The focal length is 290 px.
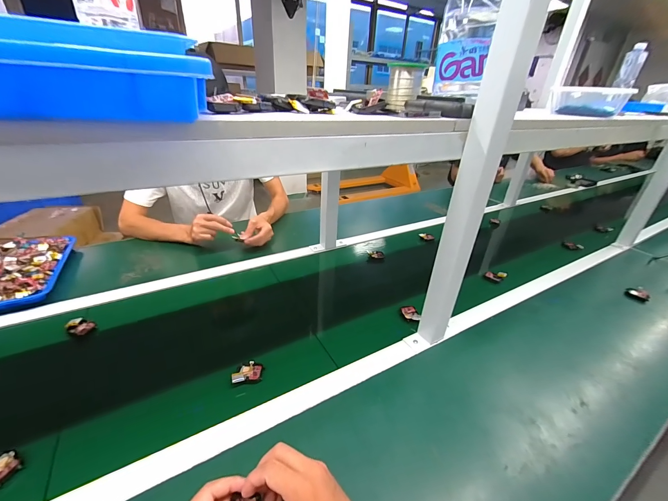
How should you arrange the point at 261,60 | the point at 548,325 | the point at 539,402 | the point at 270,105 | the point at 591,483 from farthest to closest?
the point at 261,60 → the point at 548,325 → the point at 539,402 → the point at 591,483 → the point at 270,105

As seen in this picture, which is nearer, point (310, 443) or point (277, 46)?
point (310, 443)

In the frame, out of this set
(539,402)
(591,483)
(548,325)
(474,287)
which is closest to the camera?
(591,483)

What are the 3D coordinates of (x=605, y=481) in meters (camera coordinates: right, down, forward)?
(0.361, 0.308, 0.389)

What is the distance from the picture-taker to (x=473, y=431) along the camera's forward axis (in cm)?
44.6

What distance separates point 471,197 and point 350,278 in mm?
556

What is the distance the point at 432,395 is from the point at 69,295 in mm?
851

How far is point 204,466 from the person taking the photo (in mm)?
383

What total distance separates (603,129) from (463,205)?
2.556 feet

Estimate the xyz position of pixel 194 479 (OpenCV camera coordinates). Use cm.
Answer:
(-17.7, 29.0, 37.0)

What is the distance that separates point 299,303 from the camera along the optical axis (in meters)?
1.345

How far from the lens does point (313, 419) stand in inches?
17.22

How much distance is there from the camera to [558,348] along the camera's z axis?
22.85 inches

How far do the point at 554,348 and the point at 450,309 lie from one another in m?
0.241

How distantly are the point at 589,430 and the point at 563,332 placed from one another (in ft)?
0.735

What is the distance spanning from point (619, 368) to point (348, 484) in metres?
0.531

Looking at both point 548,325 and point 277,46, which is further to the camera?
point 277,46

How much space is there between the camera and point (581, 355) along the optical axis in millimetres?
558

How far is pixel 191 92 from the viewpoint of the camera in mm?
219

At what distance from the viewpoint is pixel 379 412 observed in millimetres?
450

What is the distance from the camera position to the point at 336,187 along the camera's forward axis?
2.618 feet

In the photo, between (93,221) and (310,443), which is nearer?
(310,443)

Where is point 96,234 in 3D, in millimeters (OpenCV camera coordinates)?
(-1650, -112, 2034)
